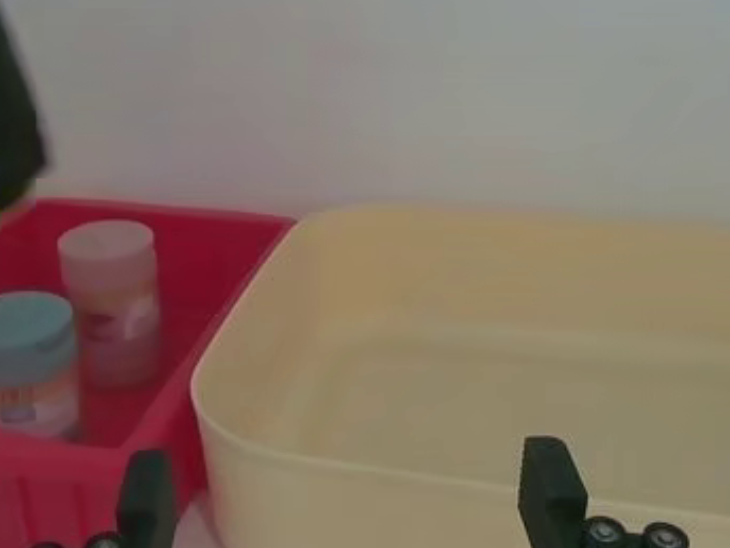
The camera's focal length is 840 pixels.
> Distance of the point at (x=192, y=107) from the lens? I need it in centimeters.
52.4
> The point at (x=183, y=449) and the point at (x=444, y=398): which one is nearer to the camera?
point at (x=183, y=449)
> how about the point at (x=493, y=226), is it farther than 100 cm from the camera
No.
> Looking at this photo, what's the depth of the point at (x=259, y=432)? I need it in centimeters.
41.2
